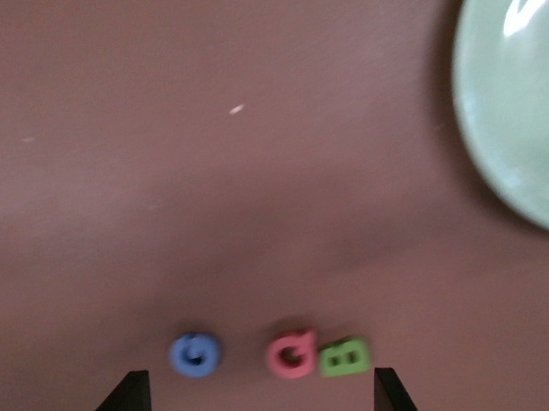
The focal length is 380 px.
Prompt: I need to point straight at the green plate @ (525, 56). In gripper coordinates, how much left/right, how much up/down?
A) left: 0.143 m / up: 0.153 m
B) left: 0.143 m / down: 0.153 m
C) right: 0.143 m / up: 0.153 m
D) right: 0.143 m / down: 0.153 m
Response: C)

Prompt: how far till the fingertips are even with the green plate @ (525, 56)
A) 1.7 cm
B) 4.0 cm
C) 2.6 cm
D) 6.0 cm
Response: D)

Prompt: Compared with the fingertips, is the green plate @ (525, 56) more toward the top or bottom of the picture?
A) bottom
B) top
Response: B)

